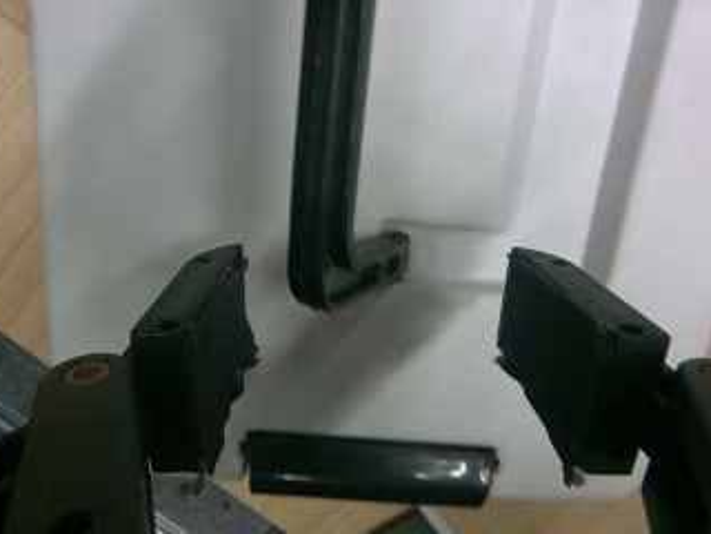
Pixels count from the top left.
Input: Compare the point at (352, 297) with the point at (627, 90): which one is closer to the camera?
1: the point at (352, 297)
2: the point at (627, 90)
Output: 1
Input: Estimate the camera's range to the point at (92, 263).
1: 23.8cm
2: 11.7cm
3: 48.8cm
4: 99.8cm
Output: 2
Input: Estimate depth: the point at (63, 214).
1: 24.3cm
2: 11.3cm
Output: 2
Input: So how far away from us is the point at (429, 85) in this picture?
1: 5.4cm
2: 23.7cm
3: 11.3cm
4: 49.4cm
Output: 3
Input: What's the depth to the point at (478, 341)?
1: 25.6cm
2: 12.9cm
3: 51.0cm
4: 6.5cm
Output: 2
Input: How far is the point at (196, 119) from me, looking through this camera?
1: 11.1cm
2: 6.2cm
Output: 1
